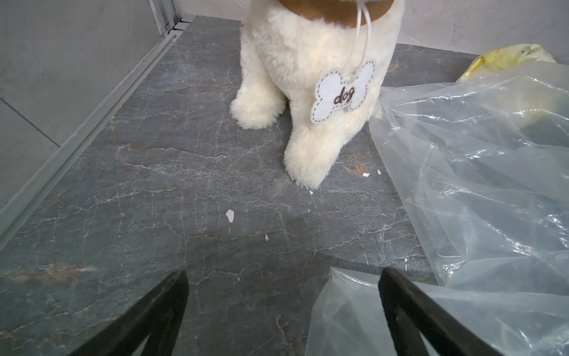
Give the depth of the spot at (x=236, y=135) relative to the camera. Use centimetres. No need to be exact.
Around 21 centimeters.
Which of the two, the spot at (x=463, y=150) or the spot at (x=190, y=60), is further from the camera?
The spot at (x=190, y=60).
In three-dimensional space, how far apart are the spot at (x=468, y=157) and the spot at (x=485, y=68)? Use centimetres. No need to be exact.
Around 17 centimeters.
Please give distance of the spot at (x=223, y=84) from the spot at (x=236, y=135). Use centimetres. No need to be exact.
Around 9 centimeters.
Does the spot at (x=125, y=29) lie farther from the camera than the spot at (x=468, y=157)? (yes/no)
Yes.
